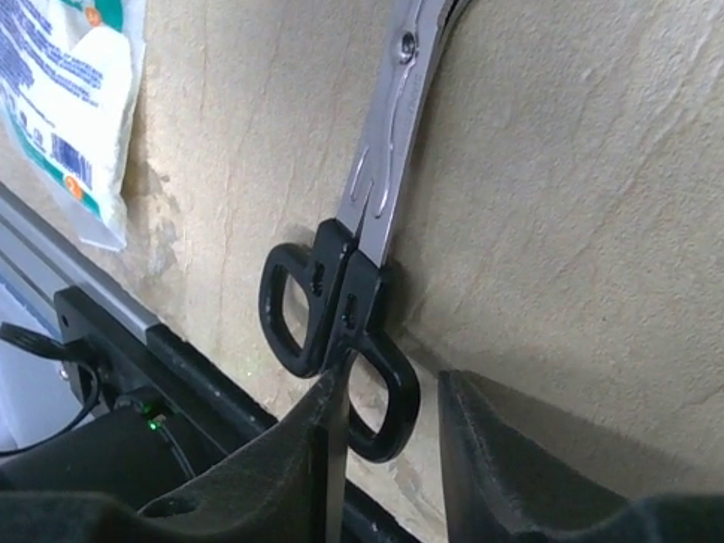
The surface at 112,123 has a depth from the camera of 8.4 inches.
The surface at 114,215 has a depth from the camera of 9.1 inches.
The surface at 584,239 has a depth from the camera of 4.5 inches.
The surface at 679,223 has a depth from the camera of 3.9 inches.
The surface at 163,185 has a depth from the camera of 8.7 inches.
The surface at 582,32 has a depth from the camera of 4.0 inches.
